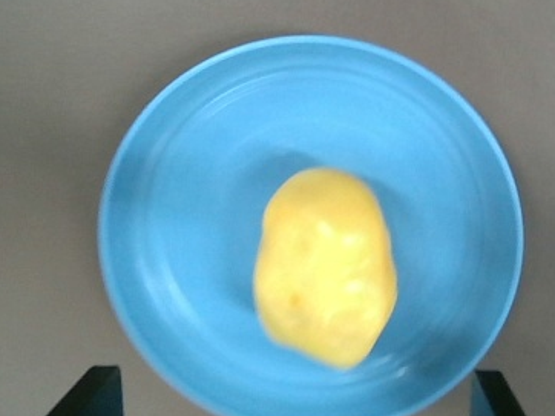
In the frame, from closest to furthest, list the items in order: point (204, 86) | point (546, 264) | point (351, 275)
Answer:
point (351, 275), point (204, 86), point (546, 264)

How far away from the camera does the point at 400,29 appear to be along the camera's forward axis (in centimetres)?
26.7

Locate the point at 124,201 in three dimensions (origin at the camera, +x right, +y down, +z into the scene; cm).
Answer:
(-7.1, -0.3, 28.8)

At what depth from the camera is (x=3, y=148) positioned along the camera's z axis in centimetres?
30.7

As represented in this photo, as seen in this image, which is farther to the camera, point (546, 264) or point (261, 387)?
point (261, 387)

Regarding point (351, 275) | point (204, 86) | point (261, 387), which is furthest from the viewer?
point (261, 387)

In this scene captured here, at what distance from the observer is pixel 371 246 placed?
25.0cm

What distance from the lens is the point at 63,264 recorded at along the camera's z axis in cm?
32.1

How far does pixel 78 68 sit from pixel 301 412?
0.202 metres

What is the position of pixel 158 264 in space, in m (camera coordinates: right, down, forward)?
(-0.058, 0.027, 0.303)

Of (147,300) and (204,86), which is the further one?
(147,300)

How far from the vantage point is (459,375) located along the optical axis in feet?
0.932

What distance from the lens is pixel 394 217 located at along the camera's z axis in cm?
28.3

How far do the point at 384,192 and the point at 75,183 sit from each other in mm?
153

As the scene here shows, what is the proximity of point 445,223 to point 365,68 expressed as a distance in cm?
8.3

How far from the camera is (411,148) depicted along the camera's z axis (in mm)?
271

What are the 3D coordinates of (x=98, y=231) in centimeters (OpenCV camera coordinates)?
(-8.2, 1.0, 28.8)

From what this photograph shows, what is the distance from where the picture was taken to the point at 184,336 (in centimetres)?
31.0

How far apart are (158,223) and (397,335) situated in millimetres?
130

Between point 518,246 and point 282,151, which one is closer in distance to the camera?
point 518,246

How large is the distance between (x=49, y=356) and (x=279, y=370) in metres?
0.126

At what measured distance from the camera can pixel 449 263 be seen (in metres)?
0.282

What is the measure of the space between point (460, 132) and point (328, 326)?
0.341ft
